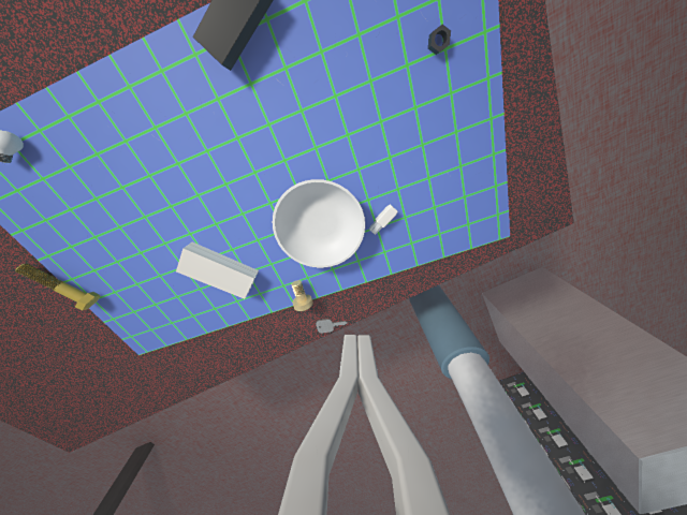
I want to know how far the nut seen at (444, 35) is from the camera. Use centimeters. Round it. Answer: 25 cm.
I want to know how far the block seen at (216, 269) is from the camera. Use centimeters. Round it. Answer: 34 cm.
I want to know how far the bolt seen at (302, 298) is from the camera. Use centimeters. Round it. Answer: 37 cm.
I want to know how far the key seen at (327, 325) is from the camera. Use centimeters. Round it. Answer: 42 cm.
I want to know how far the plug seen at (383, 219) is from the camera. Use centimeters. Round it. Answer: 33 cm.
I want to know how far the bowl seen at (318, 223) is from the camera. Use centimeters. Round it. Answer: 33 cm.
